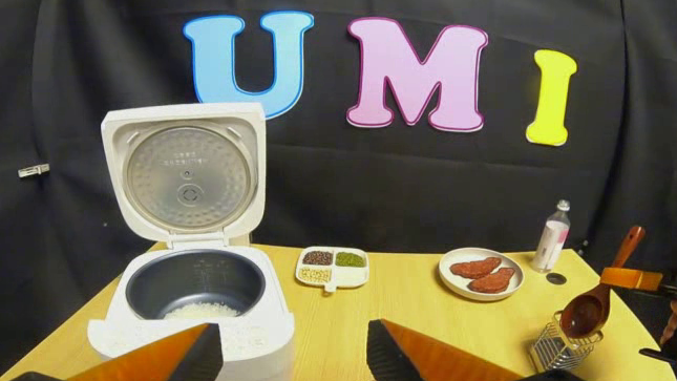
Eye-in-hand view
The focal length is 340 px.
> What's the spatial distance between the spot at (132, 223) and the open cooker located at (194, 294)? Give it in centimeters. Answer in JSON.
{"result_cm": 17.4}
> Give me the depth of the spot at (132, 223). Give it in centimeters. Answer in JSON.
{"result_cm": 44.8}
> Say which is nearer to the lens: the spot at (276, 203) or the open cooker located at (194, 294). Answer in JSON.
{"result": "open cooker located at (194, 294)"}
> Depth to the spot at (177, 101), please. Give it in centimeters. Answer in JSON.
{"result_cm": 75.9}
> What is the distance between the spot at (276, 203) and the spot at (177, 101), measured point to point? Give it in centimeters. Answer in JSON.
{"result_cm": 39.9}
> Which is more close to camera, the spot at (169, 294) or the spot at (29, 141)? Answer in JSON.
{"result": "spot at (169, 294)"}
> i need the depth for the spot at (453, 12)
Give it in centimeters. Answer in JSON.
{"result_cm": 69.1}
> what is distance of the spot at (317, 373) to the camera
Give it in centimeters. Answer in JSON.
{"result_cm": 42.7}
